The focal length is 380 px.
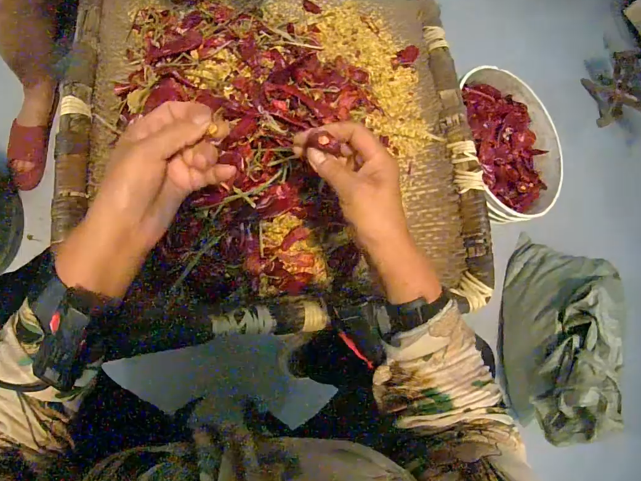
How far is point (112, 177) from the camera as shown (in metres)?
0.234

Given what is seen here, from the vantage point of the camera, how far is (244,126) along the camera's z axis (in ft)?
1.456

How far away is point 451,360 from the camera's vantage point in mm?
330

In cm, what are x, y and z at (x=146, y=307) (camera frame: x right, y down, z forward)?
(-13.8, 5.1, 27.4)

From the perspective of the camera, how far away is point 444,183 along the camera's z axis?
0.560 meters

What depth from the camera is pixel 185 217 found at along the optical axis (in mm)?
396

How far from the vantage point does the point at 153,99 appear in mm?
427

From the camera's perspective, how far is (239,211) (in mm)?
459

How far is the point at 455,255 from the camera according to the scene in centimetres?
53.5

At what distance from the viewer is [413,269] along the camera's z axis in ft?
1.080
